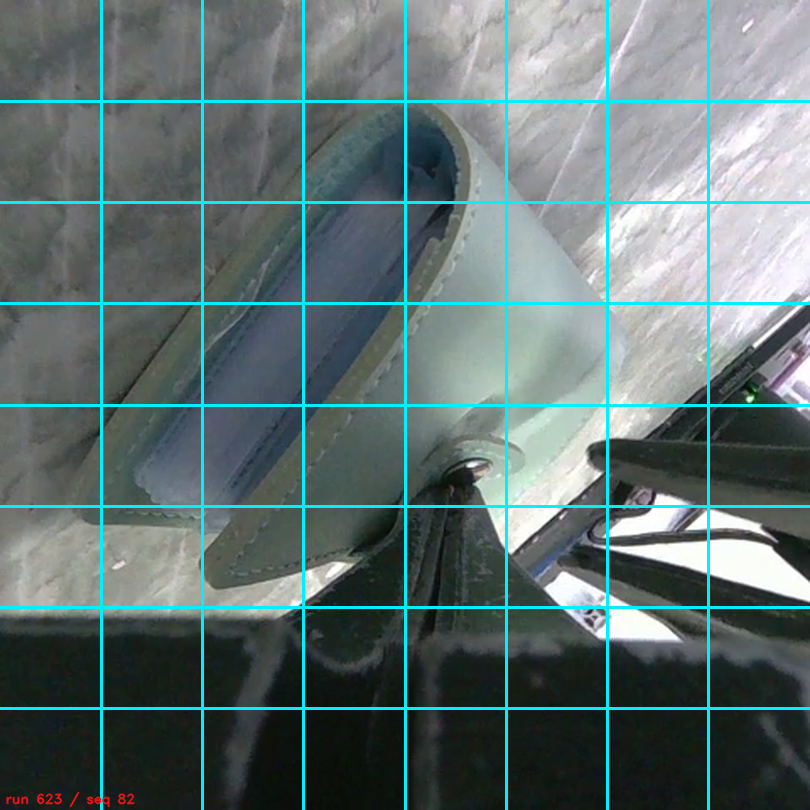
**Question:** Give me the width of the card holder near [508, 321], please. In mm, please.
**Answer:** roughly 71 mm

